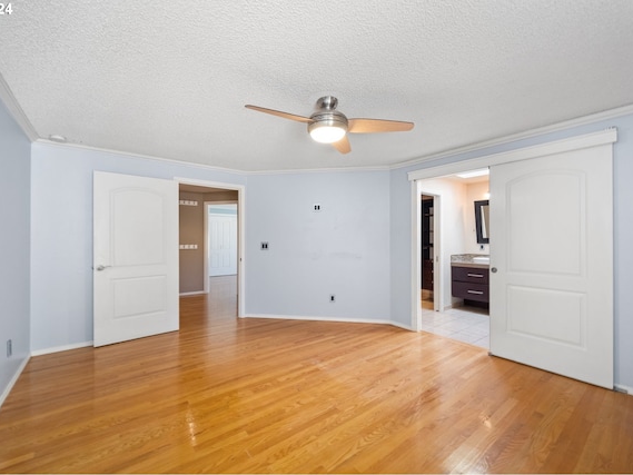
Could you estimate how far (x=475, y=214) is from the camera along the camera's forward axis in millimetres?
5407

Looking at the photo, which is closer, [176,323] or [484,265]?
[176,323]

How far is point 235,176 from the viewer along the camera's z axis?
446 centimetres

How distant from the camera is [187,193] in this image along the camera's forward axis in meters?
6.53

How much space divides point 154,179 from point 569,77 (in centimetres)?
413

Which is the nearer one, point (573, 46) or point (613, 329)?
point (573, 46)

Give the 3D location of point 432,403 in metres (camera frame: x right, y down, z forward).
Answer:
(0.87, 1.25, 2.20)

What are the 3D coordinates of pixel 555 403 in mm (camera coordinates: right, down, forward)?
(1808, 1255, 2199)

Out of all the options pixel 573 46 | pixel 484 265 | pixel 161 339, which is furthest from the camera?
pixel 484 265

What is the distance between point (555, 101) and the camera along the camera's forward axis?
87.5 inches

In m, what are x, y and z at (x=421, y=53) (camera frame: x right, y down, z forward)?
(0.59, -1.03, 1.64)

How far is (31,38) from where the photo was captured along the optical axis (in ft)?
5.01

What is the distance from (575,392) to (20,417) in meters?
4.16

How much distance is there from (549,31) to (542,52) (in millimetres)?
192

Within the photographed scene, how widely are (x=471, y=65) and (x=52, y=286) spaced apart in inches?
170

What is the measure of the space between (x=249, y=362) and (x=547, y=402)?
2536 millimetres

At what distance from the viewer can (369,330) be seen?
12.8 ft

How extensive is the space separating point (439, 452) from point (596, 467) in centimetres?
81

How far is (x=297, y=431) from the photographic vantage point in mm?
1892

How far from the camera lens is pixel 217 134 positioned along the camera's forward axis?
9.51 feet

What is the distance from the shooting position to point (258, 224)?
455 cm

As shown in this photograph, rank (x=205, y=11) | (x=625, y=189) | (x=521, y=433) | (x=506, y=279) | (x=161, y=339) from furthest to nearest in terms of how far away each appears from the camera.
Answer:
(x=161, y=339)
(x=506, y=279)
(x=625, y=189)
(x=521, y=433)
(x=205, y=11)

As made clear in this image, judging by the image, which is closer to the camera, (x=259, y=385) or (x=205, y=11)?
(x=205, y=11)
